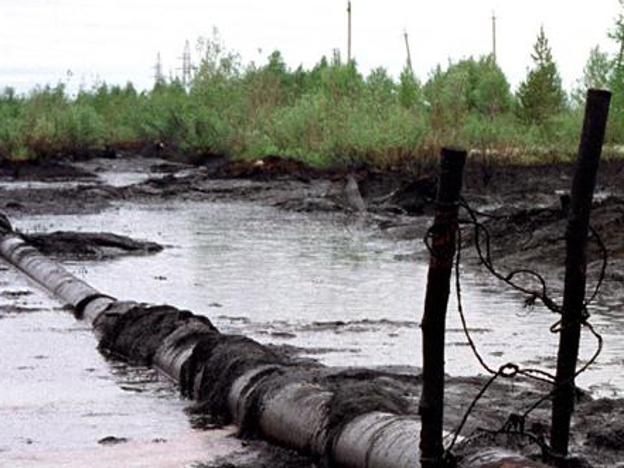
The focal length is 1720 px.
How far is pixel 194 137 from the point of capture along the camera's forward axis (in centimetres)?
6308

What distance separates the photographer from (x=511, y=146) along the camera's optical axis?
51.6 meters

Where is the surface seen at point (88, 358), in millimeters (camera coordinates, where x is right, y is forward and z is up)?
(-1806, 13909, -1006)

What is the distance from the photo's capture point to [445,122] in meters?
50.5

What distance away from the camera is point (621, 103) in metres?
65.2

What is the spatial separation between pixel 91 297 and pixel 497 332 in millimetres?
3995

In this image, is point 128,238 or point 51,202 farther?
point 51,202

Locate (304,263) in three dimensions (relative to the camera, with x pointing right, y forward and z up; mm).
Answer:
(-97, 23539, -408)

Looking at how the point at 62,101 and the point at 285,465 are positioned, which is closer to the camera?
the point at 285,465

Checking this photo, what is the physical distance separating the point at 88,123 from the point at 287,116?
1165cm

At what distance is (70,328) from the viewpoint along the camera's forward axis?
15851mm

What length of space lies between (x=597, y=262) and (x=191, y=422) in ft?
44.7

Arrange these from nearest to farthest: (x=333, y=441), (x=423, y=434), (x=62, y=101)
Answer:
(x=423, y=434), (x=333, y=441), (x=62, y=101)

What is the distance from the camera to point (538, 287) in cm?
2120

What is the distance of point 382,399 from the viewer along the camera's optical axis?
29.9 ft

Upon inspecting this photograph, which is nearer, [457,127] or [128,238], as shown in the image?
[128,238]

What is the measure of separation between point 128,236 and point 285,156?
80.9 feet

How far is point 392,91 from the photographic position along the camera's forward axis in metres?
66.7

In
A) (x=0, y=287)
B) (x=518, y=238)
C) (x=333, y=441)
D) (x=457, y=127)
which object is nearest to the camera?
(x=333, y=441)

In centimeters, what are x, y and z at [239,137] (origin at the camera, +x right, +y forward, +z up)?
(-255, 6066, 340)

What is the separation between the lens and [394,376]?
12069 millimetres

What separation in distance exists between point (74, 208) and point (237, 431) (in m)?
25.5

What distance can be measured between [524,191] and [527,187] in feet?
3.87
